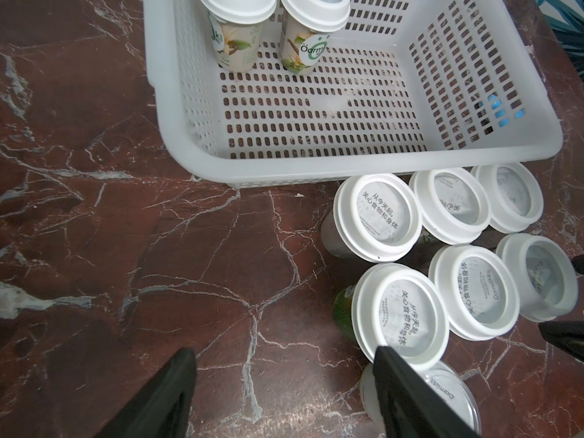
1. Depth of the white basket at 313,168 from the viewer (centimetres)?
15.5 centimetres.
2. Can you tell how far the spot at pixel 28,341 is from the camera (centimetres)?
17.4 centimetres.
3. Can you estimate how far the white basket at 313,168 is from the spot at pixel 199,283 (centimetres)?
14.0 centimetres.
4. Please tell me the depth of the spot at pixel 139,262 as seen from the camera. Answer in centimetres.
20.7 centimetres.
5. The spot at pixel 199,283 or the spot at pixel 227,65, farther from camera?
The spot at pixel 227,65.
6. What's the distance from my viewpoint to the spot at pixel 97,344 (centimetres)?
18.4 centimetres.
7. Of the spot at pixel 198,169 and the spot at pixel 399,229, which sits deeper in the scene?
The spot at pixel 399,229.
